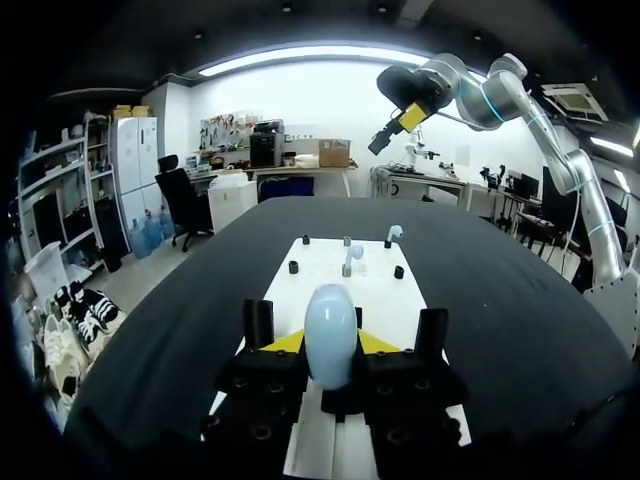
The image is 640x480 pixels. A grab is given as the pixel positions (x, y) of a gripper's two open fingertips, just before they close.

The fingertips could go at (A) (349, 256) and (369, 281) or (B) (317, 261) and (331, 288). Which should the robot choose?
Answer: A

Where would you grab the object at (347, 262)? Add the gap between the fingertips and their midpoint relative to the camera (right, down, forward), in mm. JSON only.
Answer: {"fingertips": [[329, 269], [373, 267]], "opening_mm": 50, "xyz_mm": [19, 19, 235]}

